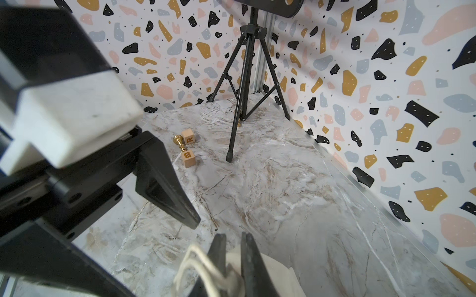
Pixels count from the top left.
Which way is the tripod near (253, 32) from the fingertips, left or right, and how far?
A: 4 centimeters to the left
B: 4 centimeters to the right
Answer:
B
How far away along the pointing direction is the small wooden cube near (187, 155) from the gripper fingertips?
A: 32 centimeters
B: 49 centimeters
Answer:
A
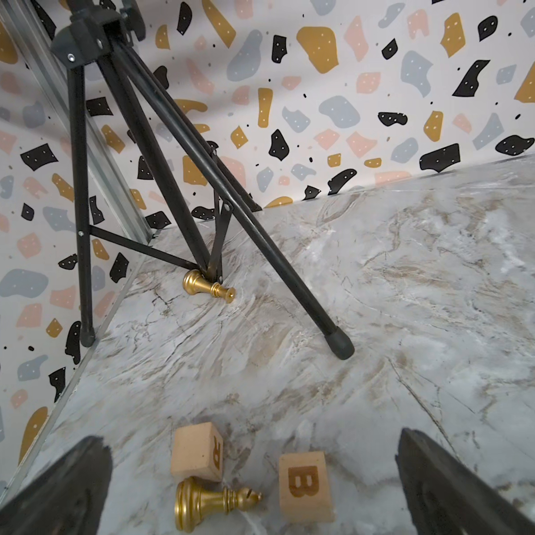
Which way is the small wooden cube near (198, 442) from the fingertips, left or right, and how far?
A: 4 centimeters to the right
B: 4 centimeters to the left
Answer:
B
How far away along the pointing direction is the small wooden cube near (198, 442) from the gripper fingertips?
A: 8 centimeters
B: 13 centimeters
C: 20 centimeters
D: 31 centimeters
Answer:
A
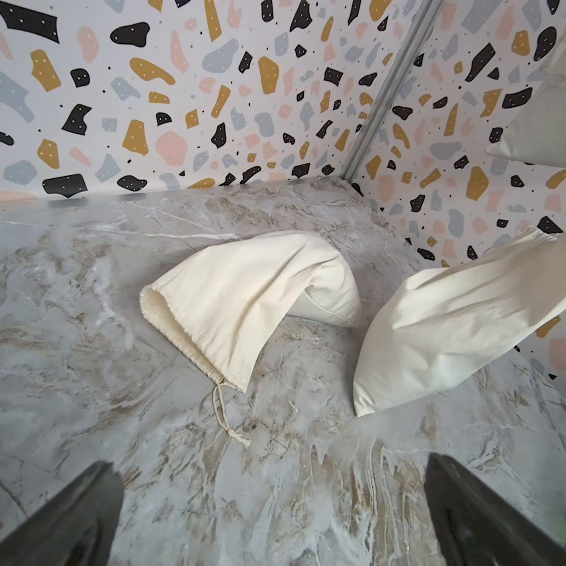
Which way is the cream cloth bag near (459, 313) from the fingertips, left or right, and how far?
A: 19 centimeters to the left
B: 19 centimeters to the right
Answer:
B
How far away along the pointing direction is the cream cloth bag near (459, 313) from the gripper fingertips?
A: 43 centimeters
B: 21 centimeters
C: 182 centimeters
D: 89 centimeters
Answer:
B
